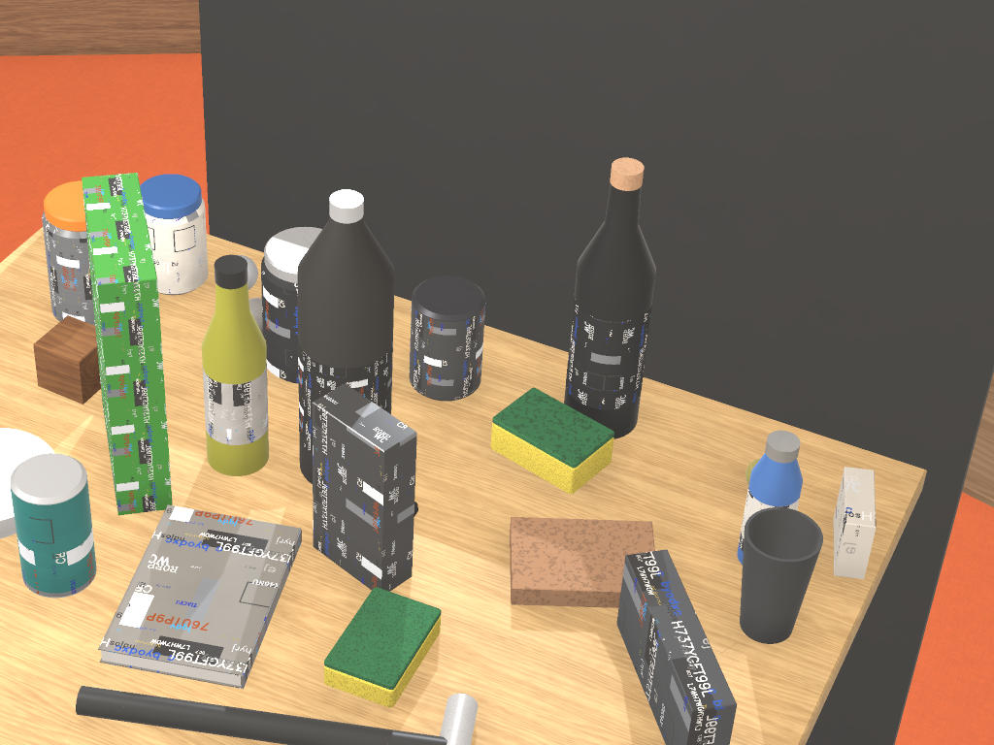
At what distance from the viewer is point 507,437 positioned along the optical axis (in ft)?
6.47

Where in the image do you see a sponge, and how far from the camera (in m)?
[552,440], 1.951 m

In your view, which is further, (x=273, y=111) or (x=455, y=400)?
(x=273, y=111)

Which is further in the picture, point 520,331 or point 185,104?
point 185,104

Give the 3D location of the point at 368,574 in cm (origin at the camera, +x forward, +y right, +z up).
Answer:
(182.9, -11.7, -18.3)

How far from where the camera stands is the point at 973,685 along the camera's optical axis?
3.06 m

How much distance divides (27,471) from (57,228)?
0.36m

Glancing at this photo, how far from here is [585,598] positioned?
182.8cm

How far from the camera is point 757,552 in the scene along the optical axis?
174.2 cm

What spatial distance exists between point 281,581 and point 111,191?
15.23 inches

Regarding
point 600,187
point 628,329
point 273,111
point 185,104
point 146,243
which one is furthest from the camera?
point 185,104

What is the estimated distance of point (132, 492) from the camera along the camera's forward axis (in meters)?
1.88

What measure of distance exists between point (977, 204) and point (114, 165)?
2295 millimetres

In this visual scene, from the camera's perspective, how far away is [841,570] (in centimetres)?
187.9

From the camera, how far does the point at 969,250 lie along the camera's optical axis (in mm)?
2175

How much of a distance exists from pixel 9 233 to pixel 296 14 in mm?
1609

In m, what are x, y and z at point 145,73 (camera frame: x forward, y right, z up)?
(4.313, -0.752, 0.640)

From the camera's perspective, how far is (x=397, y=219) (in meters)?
2.50

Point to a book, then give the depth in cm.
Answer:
[202,597], 179.7 cm
